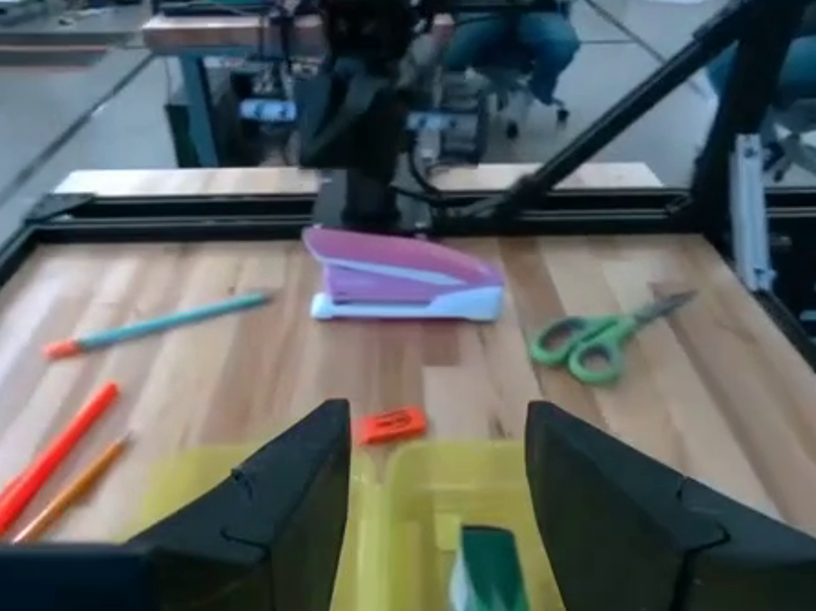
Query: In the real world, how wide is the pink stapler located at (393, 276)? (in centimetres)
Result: 7.0
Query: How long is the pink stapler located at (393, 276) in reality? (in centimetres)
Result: 15.0
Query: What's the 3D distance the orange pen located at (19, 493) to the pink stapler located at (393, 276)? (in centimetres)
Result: 31.1
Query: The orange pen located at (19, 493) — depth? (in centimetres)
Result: 38.5
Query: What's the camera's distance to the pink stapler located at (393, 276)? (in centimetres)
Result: 50.0
